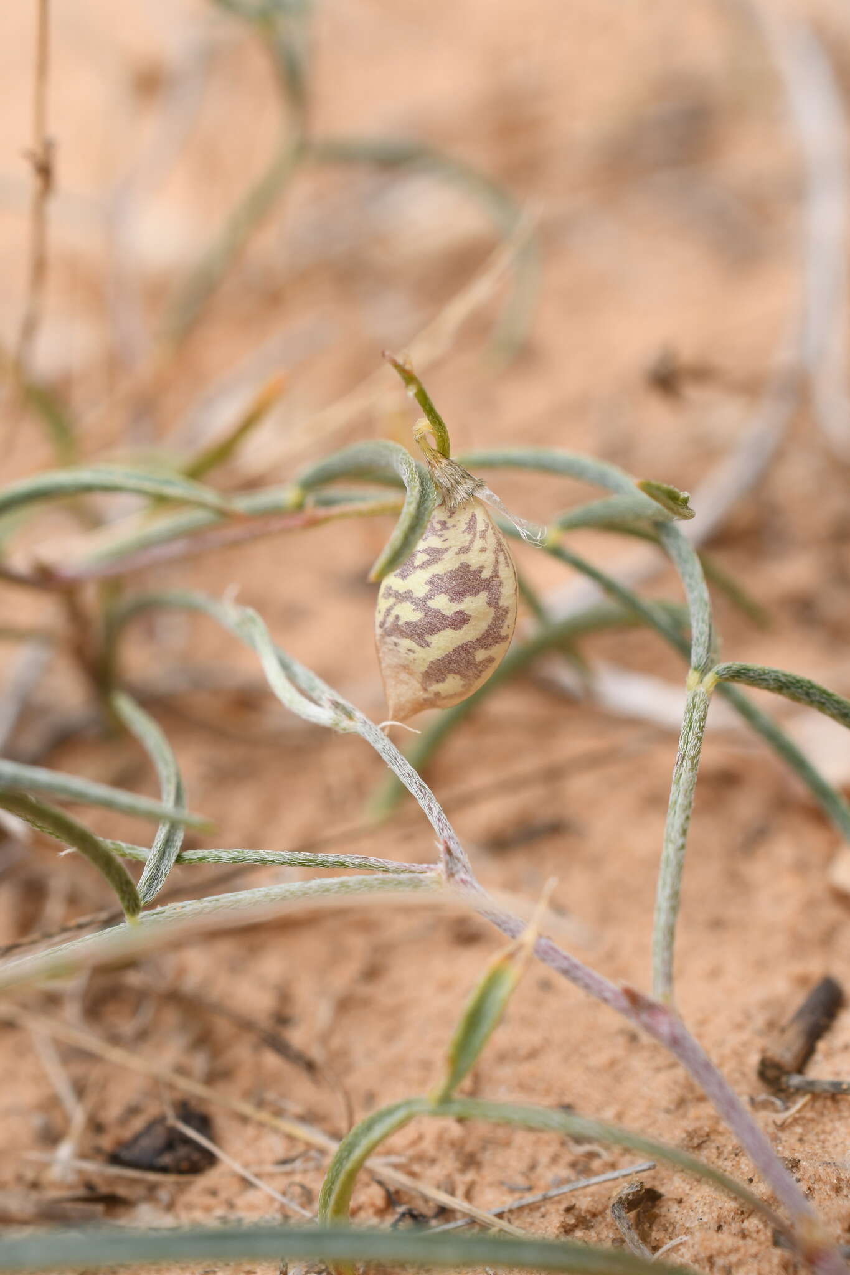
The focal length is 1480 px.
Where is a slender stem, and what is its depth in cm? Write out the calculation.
Position in the image: (678, 838)
Edge pixels: (658, 996), (698, 675)
Apparent size = √((698 − 658)² + (996 − 675)²) = 323 px
True size ≈ 2.4 cm
Distance from the camera = focal length × true size ÷ apparent size = 1480 × 2.4 ÷ 323 = 11.0 cm
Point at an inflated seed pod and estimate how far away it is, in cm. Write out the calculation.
Position in the image: (446, 607)
Edge pixels: (405, 719), (479, 482)
Apparent size = √((479 − 405)² + (719 − 482)²) = 248 px
True size ≈ 1.9 cm
Distance from the camera = focal length × true size ÷ apparent size = 1480 × 1.9 ÷ 248 = 11.3 cm
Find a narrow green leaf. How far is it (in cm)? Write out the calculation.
Position in the image: (599, 1136)
Edge pixels: (431, 1108), (783, 1223)
Apparent size = √((783 − 431)² + (1223 − 1108)²) = 370 px
True size ≈ 2.5 cm
Distance from the camera = focal length × true size ÷ apparent size = 1480 × 2.5 ÷ 370 = 10.0 cm
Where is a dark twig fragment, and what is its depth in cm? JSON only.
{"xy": [167, 1145], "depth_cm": 13.6}
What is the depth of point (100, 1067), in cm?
14.7
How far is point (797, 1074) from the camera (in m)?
0.125
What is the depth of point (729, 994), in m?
0.138
